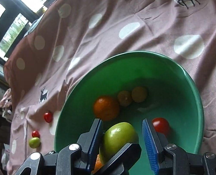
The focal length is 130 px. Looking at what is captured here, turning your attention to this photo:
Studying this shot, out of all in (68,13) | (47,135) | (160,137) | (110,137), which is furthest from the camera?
(68,13)

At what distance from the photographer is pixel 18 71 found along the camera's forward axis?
0.644 meters

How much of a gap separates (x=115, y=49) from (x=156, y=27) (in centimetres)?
11.5

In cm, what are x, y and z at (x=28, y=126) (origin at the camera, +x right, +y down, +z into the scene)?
(-28.9, 13.7, 40.3)

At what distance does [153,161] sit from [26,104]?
643 millimetres

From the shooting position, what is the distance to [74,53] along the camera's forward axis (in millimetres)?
457

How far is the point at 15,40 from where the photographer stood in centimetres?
111.0

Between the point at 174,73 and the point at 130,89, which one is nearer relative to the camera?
the point at 174,73

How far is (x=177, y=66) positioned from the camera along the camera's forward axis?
12.4 cm

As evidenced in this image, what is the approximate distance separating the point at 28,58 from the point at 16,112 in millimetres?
305

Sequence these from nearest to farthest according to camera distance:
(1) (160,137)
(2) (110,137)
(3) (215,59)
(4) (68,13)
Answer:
(1) (160,137) → (2) (110,137) → (3) (215,59) → (4) (68,13)

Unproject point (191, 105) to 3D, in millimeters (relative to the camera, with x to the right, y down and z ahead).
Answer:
(85, 19, 117)

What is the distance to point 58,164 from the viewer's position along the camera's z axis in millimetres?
62

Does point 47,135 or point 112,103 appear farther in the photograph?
point 47,135

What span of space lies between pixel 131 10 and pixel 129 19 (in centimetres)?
4.2

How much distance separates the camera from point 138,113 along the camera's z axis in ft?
0.680

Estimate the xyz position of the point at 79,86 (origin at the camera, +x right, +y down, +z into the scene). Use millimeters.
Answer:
(-47, -1, 220)

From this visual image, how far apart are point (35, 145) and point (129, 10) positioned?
1.698 ft

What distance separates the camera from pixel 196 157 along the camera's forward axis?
63 millimetres

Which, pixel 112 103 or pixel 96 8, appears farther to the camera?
pixel 96 8

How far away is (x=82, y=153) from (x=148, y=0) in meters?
0.434

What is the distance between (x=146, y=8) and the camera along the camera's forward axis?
0.344 metres

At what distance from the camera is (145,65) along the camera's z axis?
0.179m
